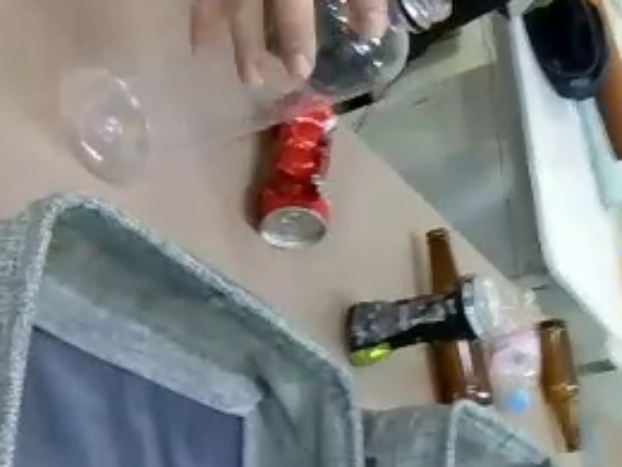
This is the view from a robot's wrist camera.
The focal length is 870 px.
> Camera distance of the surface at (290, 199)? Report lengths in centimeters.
about 64.8 cm
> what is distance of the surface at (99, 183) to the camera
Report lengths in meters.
about 0.525 m
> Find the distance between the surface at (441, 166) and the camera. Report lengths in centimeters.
about 238.1 cm
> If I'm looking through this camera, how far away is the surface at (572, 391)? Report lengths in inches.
about 46.8 in
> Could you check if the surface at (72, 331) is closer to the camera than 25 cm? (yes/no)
no
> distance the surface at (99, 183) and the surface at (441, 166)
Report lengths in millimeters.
about 1925 mm
